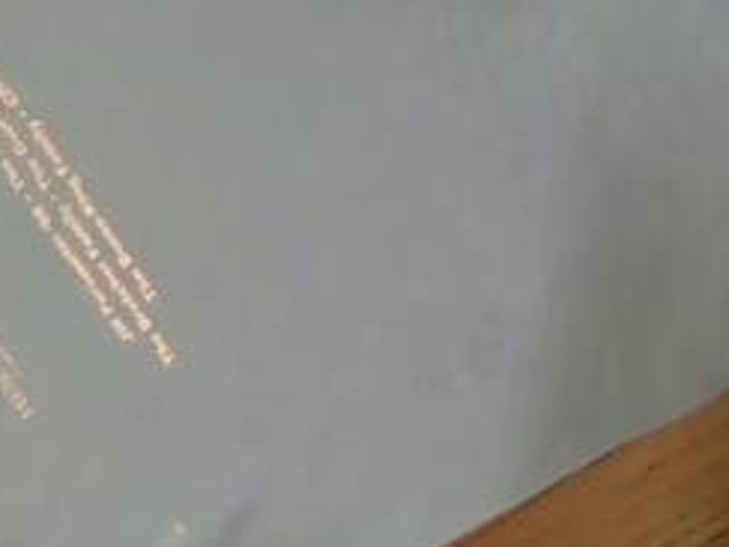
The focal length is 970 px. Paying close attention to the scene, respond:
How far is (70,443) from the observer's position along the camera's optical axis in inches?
13.90

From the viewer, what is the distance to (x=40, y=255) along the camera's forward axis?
341 mm

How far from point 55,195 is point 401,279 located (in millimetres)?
124

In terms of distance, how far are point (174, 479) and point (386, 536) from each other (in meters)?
0.078

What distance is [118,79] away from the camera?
318mm

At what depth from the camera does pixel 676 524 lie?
0.292 m

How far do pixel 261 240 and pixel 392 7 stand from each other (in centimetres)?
8.5

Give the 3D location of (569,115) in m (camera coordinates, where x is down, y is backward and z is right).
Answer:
(-0.046, -0.278, 0.059)

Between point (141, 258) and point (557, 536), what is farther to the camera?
point (141, 258)

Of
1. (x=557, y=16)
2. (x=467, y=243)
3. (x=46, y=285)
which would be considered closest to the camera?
(x=557, y=16)

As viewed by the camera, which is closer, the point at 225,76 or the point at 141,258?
the point at 225,76

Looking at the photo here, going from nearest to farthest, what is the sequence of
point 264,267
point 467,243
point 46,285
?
point 467,243 → point 264,267 → point 46,285

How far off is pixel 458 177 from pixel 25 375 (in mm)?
175

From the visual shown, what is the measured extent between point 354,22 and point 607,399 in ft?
0.449

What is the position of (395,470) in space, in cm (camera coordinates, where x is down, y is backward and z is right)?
(6.4, -31.7, 1.0)

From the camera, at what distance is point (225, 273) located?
0.321 meters

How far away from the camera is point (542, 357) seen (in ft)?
0.966

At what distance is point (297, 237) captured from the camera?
310mm

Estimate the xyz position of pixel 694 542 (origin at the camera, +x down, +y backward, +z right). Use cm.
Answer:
(8.2, -29.2, 10.0)

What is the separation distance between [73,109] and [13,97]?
0.023 m

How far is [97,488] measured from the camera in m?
0.354

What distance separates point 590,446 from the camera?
29.5 cm

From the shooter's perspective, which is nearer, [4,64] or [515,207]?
[515,207]
